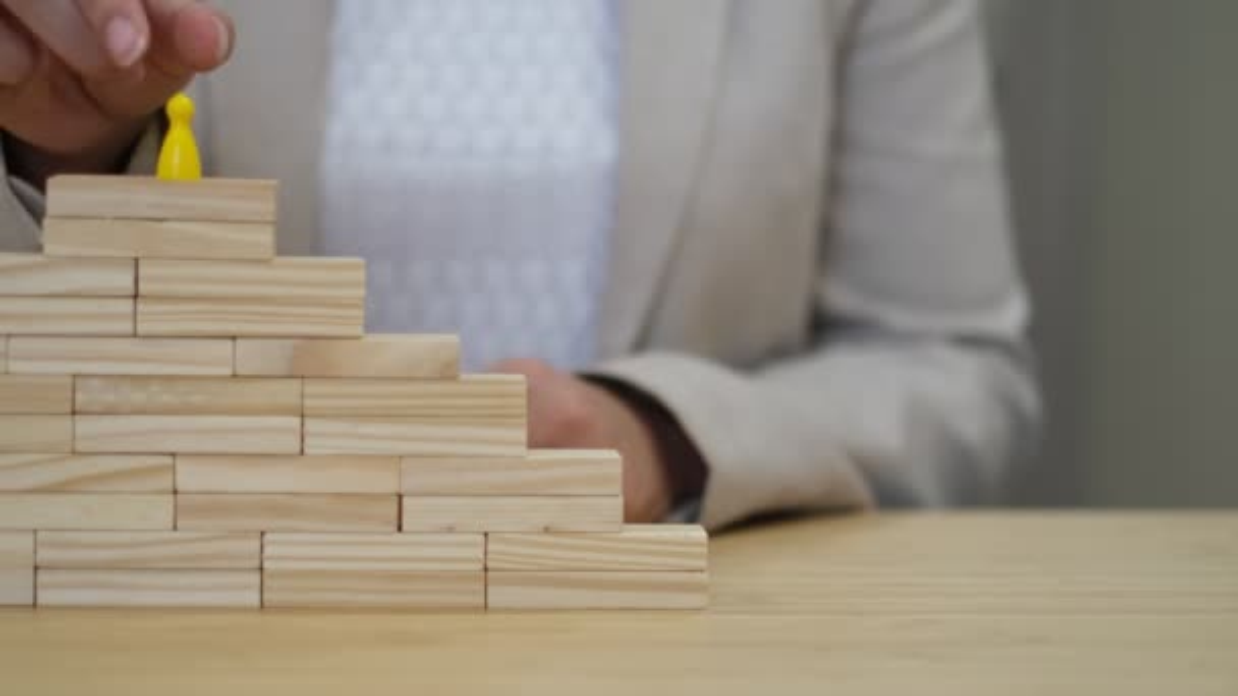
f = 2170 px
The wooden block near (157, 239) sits 0.70 m from the camera.
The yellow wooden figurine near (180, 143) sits 0.71 m from the camera.
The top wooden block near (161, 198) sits 0.70 m from the camera.
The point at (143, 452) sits 0.70 m from the camera.
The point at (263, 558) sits 0.71 m from the camera.
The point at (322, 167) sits 1.00 m from the camera.
